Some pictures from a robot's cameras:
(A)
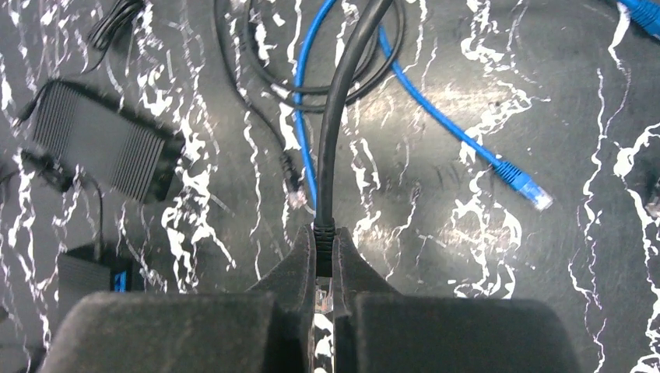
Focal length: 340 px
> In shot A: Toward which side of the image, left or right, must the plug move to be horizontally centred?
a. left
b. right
a.
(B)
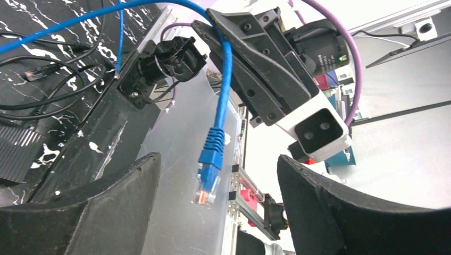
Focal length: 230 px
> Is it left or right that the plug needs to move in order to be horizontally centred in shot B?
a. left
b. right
b.
